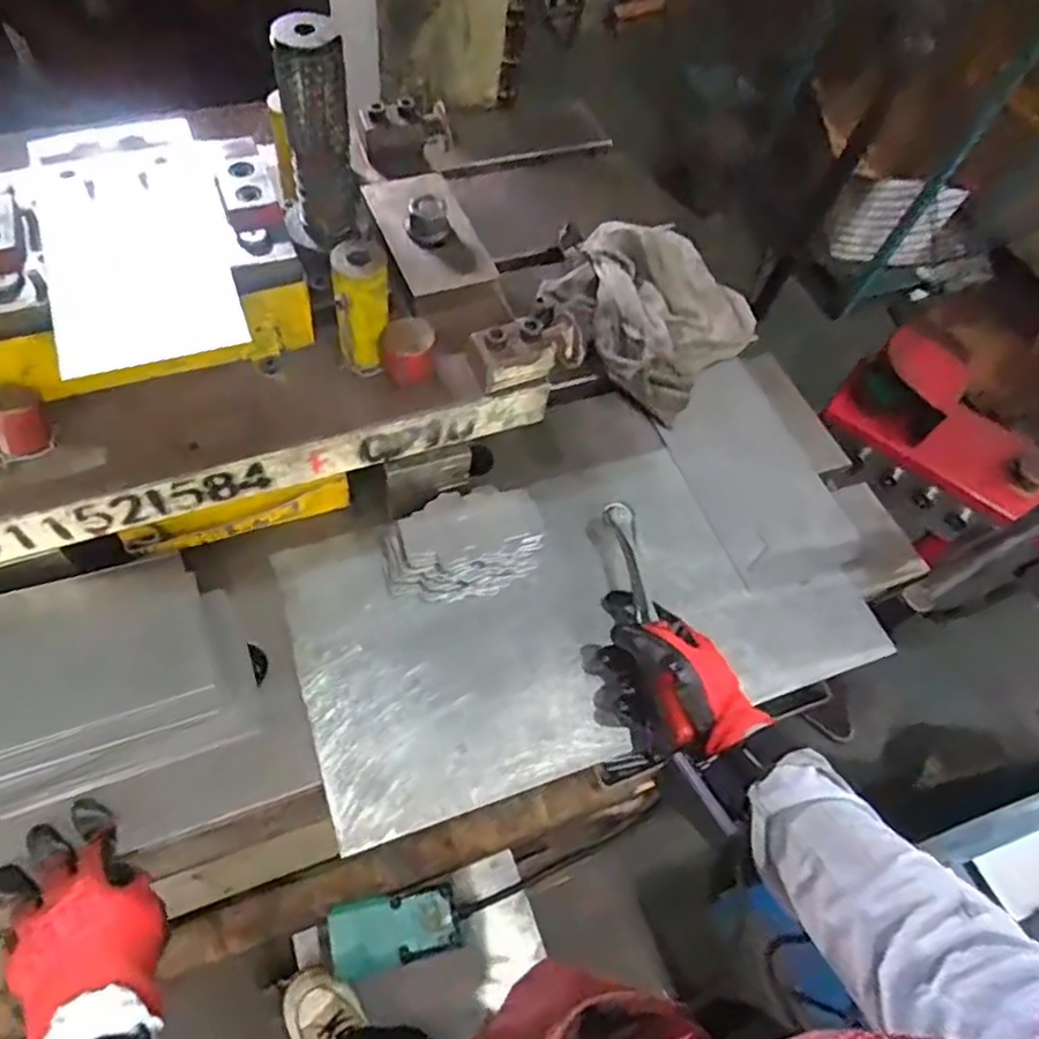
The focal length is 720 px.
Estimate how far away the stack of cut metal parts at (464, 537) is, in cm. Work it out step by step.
Opposite edges: (383, 563), (545, 528)
Actual size ≈ 14.6 cm
Size in pixels = √((545 - 383)² + (563 - 528)²) = 166 px
Distance = focal length · actual size / size in pixels = 720 · 14.6 / 166 = 63.3 cm
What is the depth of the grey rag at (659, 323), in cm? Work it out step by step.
Opposite edges: (562, 231), (704, 372)
Actual size ≈ 21.6 cm
Size in pixels = √((704 - 562)² + (372 - 231)²) = 200 px
Distance = focal length · actual size / size in pixels = 720 · 21.6 / 200 = 77.8 cm
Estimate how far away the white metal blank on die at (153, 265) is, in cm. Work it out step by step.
Opposite edges: (124, 123), (161, 362)
Actual size ≈ 17.9 cm
Size in pixels = √((161 - 124)² + (362 - 123)²) = 242 px
Distance = focal length · actual size / size in pixels = 720 · 17.9 / 242 = 53.3 cm
